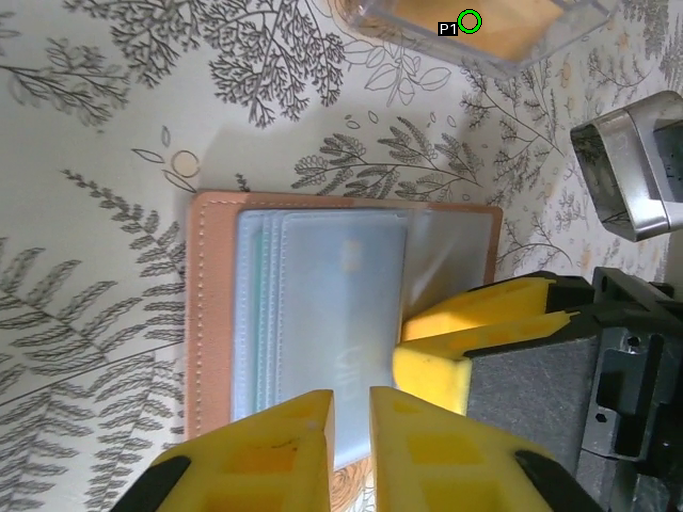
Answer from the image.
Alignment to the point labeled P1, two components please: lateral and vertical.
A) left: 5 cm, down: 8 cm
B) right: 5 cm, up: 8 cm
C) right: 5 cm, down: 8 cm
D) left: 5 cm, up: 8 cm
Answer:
B
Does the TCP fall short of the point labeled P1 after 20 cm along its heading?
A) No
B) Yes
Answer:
A
